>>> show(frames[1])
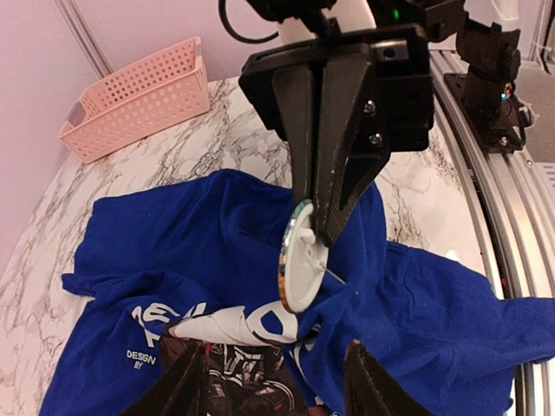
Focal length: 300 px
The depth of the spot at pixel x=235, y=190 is 331 millimeters.
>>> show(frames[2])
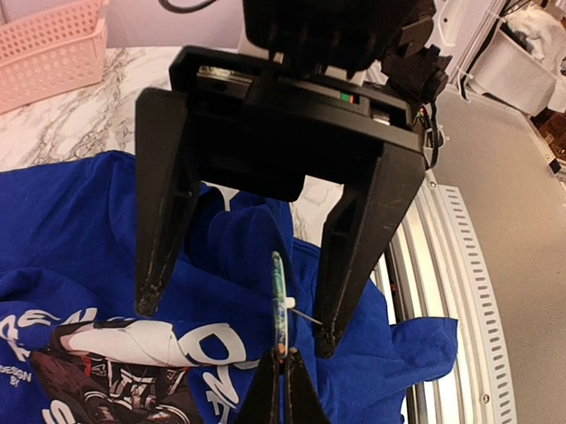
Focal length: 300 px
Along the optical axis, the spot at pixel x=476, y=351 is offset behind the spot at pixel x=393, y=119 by 140 millimeters.
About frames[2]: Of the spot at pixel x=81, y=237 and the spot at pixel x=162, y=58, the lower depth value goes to the spot at pixel x=81, y=237.
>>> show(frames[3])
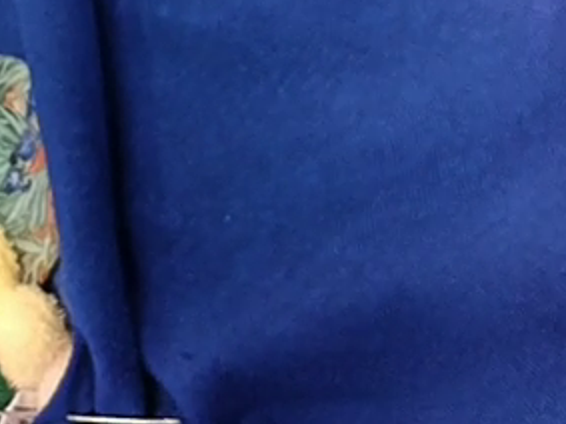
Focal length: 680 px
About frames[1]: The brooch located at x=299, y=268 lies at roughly 99 millimeters from the camera.
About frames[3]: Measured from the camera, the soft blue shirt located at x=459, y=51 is 84 millimeters away.
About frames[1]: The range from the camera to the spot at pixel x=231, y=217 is 279 millimeters.
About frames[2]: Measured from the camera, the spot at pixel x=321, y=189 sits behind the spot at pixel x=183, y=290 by 99 millimeters.
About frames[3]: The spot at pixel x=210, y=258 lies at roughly 98 millimeters from the camera.
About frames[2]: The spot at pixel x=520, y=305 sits 291 millimeters from the camera.
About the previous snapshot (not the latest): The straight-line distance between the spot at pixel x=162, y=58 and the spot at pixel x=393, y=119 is 440 millimeters.
